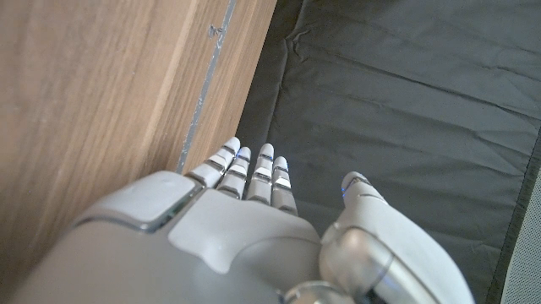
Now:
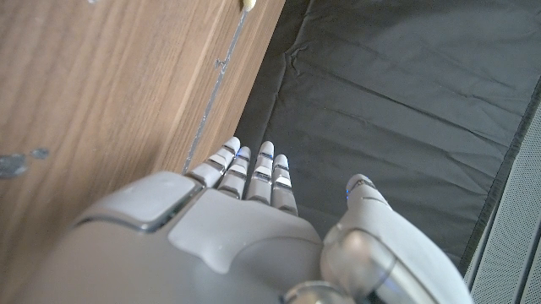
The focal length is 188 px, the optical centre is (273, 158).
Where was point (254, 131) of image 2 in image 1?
[257, 126]
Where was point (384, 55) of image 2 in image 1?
[394, 31]
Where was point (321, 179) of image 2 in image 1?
[336, 173]
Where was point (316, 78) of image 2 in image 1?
[322, 63]
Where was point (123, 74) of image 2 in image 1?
out of view
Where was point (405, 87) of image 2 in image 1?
[420, 64]
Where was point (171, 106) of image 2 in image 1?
[153, 71]
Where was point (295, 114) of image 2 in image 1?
[301, 103]
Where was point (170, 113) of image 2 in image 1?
[152, 81]
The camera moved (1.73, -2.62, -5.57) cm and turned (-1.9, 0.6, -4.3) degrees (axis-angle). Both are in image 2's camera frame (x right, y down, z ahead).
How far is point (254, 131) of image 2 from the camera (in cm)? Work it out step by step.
In image 1: (257, 126)
Lens distortion: small
Corrected for the turn = (257, 126) rotated by (1.9, -0.6, 4.3) degrees = (258, 118)
Shift in y = 118 - 131 = -13 px
Pixels from centre = 118 - 158 = -40 px
Depth = (focal length · move down - pixels from centre · move ahead) / shift = (188 · (-2.62) - (-40) · (-5.57)) / (-13) = (-492.56 - 222.8) / (-13) = -715.36 / (-13) = 55.0 cm
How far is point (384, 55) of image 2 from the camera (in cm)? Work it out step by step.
In image 1: (394, 31)
Lens distortion: small, but non-square pixels can throw off triangulation
Estimated depth ≈ 56.2 cm
